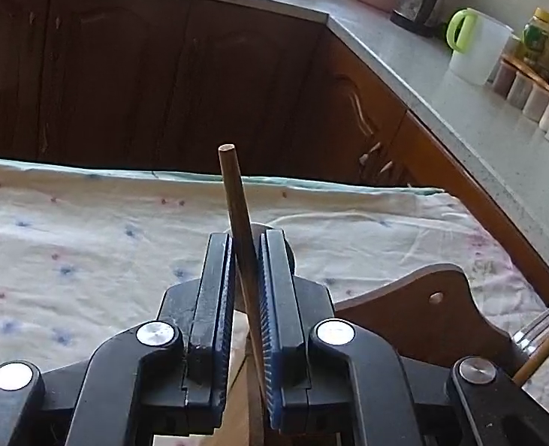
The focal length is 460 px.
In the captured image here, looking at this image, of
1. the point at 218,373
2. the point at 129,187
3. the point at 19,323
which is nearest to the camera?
the point at 218,373

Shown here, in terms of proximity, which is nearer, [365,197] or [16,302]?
[16,302]

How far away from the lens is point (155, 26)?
3.404 ft

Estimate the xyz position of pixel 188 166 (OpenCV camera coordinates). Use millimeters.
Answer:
(-253, -164, 1337)

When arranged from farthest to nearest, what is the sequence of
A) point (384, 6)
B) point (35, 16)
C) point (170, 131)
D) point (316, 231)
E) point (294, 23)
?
point (384, 6) → point (170, 131) → point (294, 23) → point (35, 16) → point (316, 231)

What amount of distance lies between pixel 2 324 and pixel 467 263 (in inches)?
18.70

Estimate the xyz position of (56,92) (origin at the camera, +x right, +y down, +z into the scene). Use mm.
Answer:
(-571, -324, 1083)

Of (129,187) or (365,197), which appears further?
(365,197)

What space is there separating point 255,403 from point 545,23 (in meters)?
1.255

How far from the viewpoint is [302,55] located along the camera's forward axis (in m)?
1.180

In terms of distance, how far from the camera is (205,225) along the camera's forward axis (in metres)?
0.436

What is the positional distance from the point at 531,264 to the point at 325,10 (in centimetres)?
87.2

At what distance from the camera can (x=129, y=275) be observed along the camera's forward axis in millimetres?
363

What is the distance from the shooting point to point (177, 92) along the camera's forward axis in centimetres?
117.5

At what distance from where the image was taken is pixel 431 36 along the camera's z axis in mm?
1312

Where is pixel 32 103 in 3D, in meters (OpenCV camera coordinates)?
(-0.642, -0.297, 1.082)

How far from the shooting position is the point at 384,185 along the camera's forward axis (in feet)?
2.889

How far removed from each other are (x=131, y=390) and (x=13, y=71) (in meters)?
1.212

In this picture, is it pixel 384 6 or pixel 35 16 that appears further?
pixel 384 6

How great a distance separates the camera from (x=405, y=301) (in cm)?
19.0

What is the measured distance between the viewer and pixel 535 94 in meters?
0.904

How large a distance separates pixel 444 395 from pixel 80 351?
283 millimetres

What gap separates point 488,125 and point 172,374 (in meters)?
0.835
